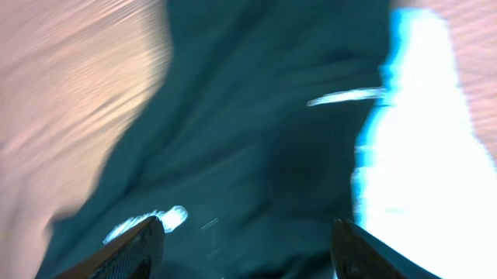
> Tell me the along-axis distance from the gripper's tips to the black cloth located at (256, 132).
196 millimetres
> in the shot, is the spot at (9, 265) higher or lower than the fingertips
lower
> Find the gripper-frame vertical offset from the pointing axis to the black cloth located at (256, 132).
down 44 millimetres
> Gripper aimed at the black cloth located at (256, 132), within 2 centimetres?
no
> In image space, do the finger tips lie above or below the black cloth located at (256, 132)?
below
